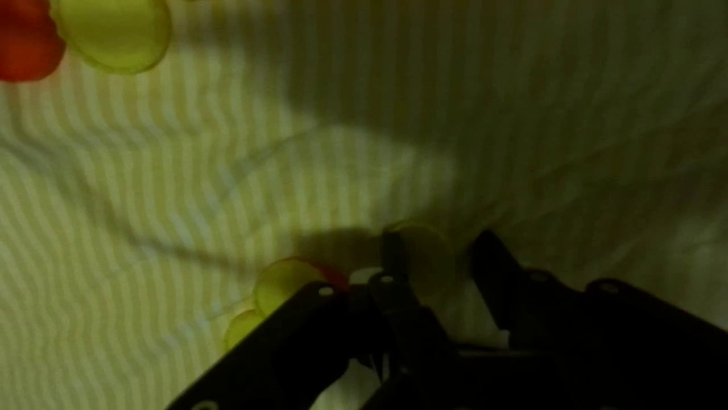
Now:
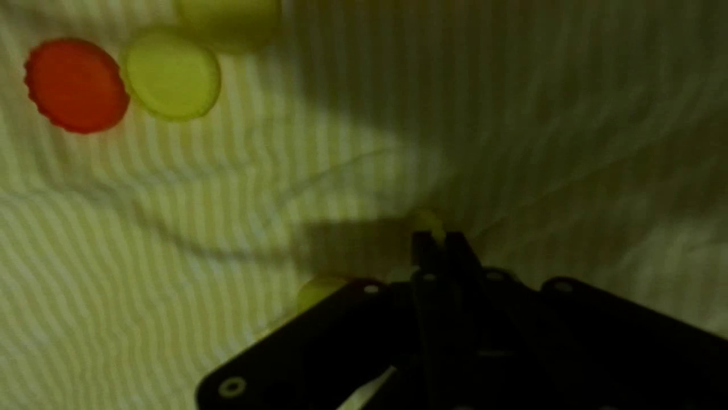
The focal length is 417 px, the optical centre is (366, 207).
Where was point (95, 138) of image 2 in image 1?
[26, 88]
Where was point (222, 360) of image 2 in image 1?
[173, 347]
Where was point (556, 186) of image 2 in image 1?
[548, 170]
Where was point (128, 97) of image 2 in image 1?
[64, 43]
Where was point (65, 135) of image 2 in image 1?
out of view
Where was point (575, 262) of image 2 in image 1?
[564, 257]
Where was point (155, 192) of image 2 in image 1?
[98, 156]
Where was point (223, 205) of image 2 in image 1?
[175, 174]
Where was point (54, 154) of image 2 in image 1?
out of view
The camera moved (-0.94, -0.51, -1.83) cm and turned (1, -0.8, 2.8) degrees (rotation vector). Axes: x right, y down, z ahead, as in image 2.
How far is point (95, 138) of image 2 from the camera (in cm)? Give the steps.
In image 1: (26, 88)
Lens distortion: small
Corrected for the turn = (26, 88) rotated by (-1, 0.8, -2.8) degrees = (32, 113)
Parallax in x = 32 − 95 = -63 px
Pixels from centre = 32 − 366 = -334 px
Depth = (focal length × move right − pixels from centre × move ahead) ÷ parallax = (417 × (-0.94) − (-334) × (-1.83)) ÷ (-63) = (-391.98 − 611.22) ÷ (-63) = -1003.2 ÷ (-63) = 15.9 cm
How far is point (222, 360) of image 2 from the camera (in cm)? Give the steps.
In image 1: (173, 347)
Lens distortion: small
Corrected for the turn = (173, 347) rotated by (-1, 0.8, -2.8) degrees = (186, 363)
Parallax in x = 186 − 222 = -36 px
Pixels from centre = 186 − 366 = -180 px
Depth = (focal length × move right − pixels from centre × move ahead) ÷ parallax = (417 × (-0.94) − (-180) × (-1.83)) ÷ (-36) = (-391.98 − 329.4) ÷ (-36) = -721.38 ÷ (-36) = 20.0 cm
